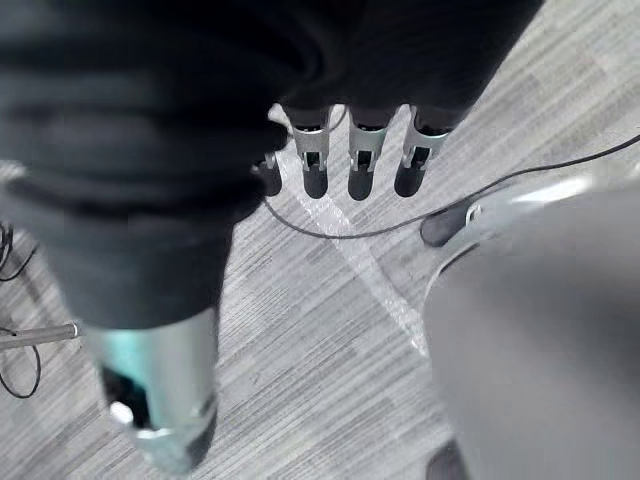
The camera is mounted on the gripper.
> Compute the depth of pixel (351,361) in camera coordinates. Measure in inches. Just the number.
22.8
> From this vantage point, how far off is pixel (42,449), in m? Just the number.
0.772
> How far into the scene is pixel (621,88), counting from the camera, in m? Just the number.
0.485
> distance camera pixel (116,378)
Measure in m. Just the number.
0.062
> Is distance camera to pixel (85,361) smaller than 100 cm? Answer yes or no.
yes
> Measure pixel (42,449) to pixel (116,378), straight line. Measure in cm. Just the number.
108.9
